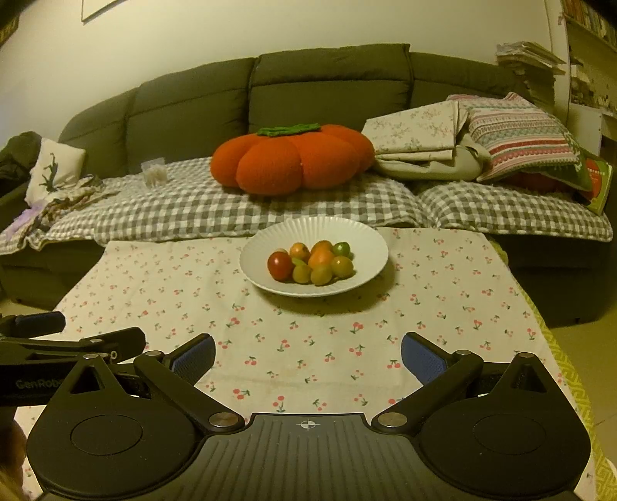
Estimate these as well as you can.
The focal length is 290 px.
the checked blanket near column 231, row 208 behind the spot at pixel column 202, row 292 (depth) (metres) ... 0.143
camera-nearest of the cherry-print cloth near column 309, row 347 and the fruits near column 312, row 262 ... cherry-print cloth
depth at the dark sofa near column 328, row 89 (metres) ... 0.866
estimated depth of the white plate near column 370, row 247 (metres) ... 0.423
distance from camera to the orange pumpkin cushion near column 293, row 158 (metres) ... 0.501
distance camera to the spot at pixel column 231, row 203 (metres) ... 0.554
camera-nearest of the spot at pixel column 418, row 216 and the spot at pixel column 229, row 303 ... spot at pixel column 229, row 303
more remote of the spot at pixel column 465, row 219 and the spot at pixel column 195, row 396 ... spot at pixel column 465, row 219
